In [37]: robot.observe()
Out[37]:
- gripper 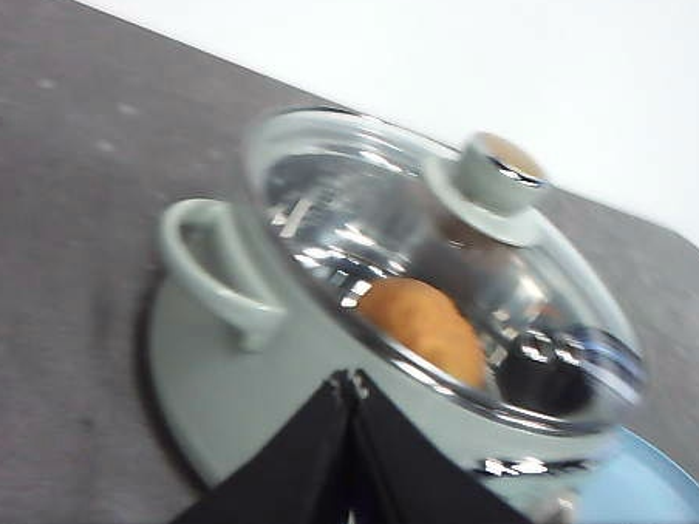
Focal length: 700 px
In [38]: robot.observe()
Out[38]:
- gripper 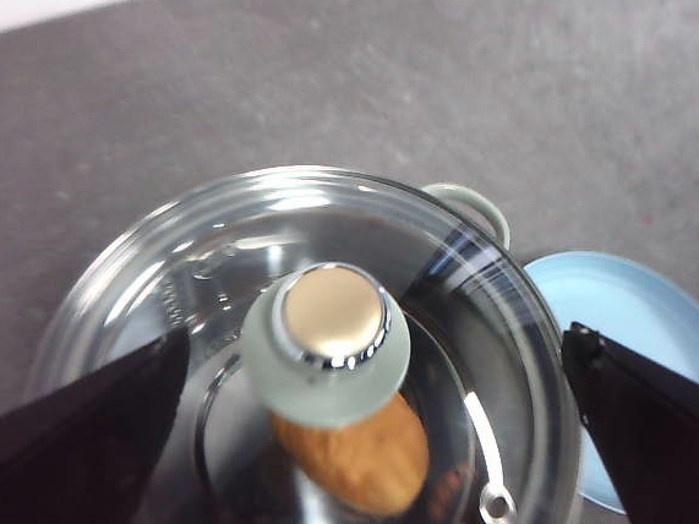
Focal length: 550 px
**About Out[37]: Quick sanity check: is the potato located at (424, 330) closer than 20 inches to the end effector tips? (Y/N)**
Y

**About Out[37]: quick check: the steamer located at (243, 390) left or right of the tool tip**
left

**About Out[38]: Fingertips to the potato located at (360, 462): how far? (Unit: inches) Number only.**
6.3

